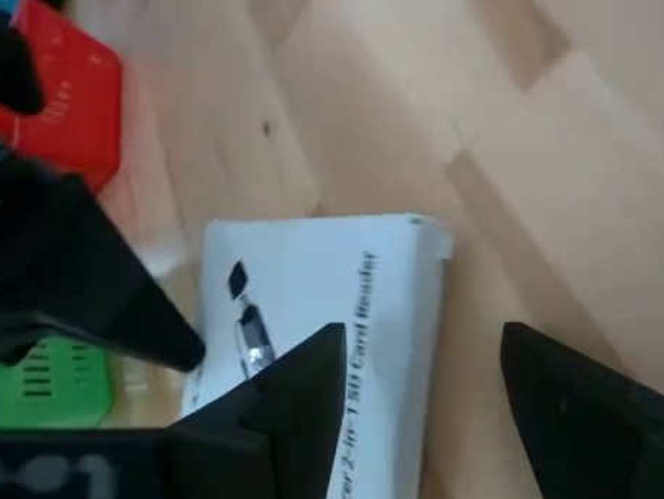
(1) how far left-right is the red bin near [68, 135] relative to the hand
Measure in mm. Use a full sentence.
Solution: For the fingers to line up with the red bin, the hand should shift 201 millimetres left.
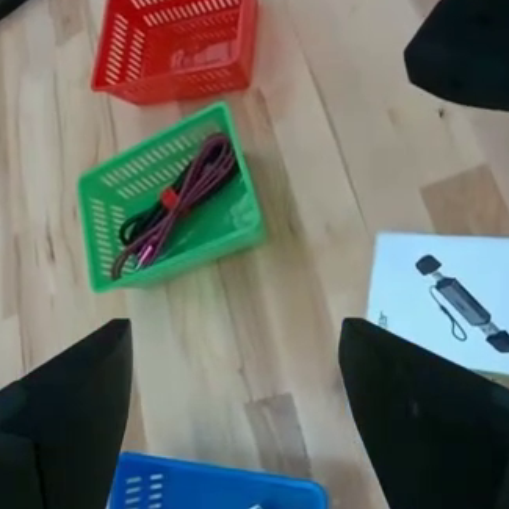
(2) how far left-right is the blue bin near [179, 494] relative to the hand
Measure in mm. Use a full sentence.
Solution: For the fingers to line up with the blue bin, the hand should shift 23 millimetres left.
